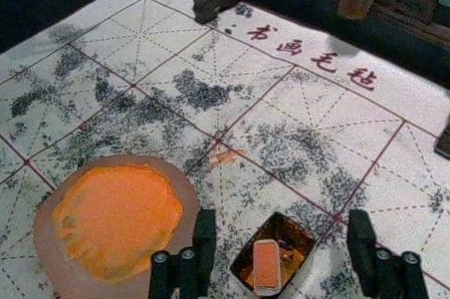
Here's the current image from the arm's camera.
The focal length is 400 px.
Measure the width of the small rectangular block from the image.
Looks like 1.1 cm.

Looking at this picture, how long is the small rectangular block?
2.1 cm or so.

